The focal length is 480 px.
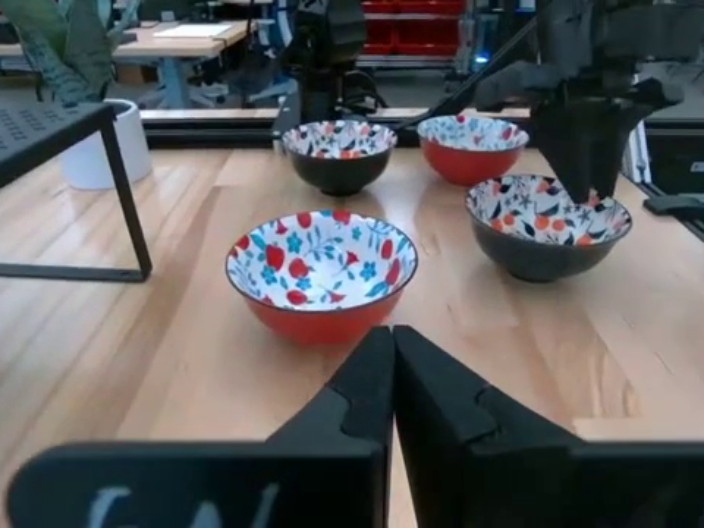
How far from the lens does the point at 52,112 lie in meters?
0.295

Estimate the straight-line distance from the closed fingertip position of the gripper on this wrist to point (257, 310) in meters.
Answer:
0.183

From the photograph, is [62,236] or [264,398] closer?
[264,398]

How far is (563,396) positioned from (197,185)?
424mm

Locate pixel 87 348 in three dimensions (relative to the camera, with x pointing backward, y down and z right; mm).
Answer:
(-315, 56, -177)

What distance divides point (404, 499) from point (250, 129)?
1.764 feet

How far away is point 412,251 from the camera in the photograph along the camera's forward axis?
1.012 ft

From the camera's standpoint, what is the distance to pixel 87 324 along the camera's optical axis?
334mm

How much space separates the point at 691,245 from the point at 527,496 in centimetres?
48.3

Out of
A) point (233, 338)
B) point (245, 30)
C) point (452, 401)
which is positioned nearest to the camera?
point (452, 401)

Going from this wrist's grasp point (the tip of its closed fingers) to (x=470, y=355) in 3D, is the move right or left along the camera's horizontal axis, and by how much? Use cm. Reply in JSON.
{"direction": "right", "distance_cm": 6.7}

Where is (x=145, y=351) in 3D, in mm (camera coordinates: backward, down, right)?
(-313, 58, -136)

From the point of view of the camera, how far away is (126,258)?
1.331 feet

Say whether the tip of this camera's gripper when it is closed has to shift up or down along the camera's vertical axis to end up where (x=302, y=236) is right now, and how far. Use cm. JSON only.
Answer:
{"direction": "up", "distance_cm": 4.0}

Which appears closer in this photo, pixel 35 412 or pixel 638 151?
pixel 35 412

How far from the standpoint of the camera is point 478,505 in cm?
5.3

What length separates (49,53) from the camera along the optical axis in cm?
46.2

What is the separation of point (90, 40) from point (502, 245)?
436 mm

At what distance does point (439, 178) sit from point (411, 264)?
28.0 cm

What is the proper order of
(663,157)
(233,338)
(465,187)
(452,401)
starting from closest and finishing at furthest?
(452,401)
(233,338)
(465,187)
(663,157)

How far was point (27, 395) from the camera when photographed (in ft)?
0.923

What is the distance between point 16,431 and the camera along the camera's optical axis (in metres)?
0.259

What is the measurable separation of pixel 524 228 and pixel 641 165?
245 millimetres

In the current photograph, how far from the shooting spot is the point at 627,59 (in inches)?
13.12

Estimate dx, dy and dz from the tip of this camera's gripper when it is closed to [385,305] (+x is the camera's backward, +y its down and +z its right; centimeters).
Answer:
(-16.9, 0.4, 0.9)

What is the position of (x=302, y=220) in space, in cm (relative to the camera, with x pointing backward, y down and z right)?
(-35.4, -3.2, -3.7)

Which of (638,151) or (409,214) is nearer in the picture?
(409,214)
